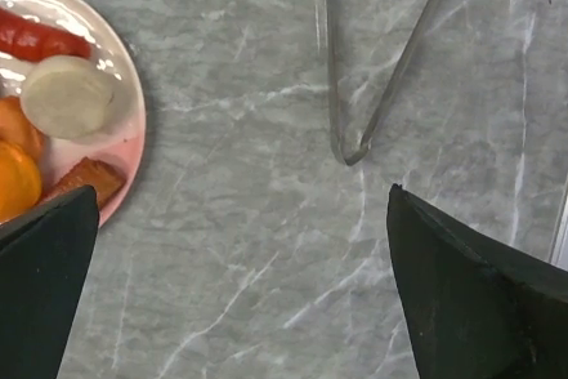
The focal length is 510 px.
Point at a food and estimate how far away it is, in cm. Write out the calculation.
Pixel: (31, 41)
Opposite edges: (13, 56), (28, 19)
Size in the image = sqrt((28 - 13)**2 + (56 - 19)**2) = 40 px
Physical size ~ 2.7 cm
Distance = focal length * physical size / size in the image = 510 * 2.7 / 40 = 34.4 cm
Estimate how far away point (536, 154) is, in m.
0.395
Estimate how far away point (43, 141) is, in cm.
35.7
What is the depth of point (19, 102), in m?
0.332
